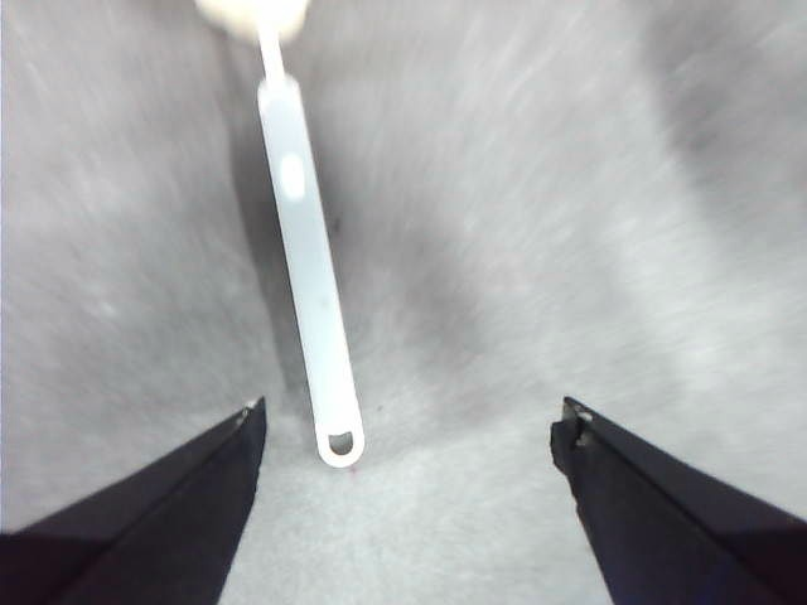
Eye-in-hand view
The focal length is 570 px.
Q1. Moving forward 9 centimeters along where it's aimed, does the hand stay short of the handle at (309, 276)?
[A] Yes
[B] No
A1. A

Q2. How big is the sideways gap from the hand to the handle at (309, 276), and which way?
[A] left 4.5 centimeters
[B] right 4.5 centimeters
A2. A

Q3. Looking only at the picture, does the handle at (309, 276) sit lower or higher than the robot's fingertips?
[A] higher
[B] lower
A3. A

